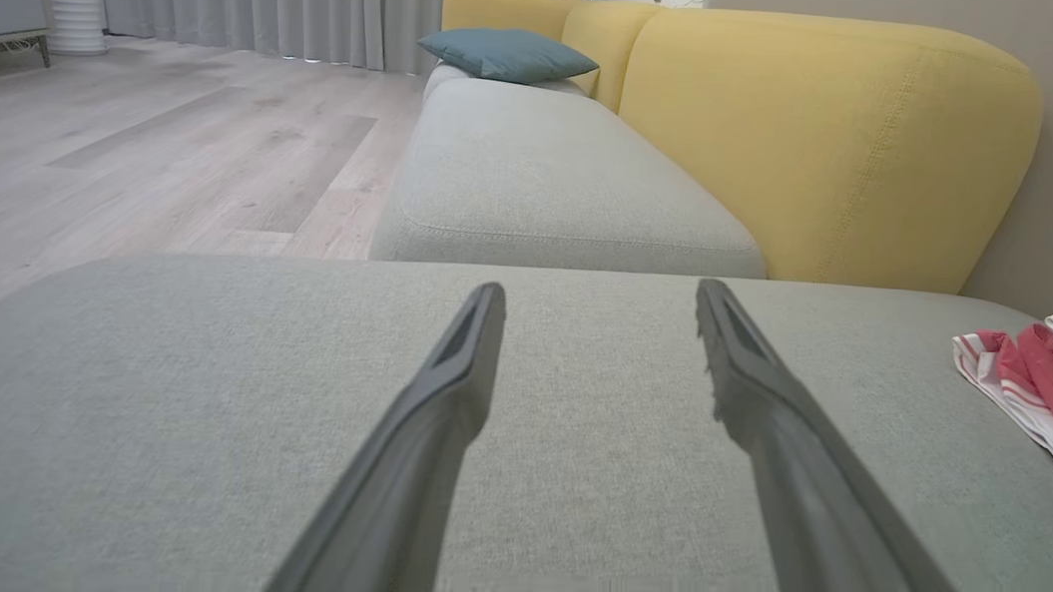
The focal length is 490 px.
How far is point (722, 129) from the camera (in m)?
0.980
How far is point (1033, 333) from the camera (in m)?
0.382
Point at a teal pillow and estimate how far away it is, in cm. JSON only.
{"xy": [514, 56], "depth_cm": 161.7}
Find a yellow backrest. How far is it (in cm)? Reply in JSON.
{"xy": [851, 126], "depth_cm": 66.2}
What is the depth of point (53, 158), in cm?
128.1
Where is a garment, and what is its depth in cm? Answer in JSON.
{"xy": [1051, 375], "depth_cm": 36.9}
